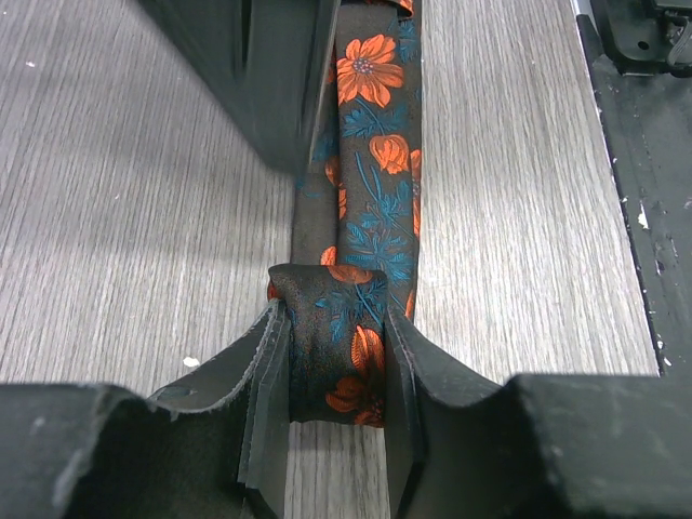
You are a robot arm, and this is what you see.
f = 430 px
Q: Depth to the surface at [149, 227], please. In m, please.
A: 0.182m
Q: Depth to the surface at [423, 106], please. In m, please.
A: 0.214m
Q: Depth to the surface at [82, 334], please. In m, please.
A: 0.164m
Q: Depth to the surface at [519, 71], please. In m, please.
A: 0.226m
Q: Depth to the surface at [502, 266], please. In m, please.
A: 0.185m
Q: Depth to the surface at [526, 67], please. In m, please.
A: 0.227m
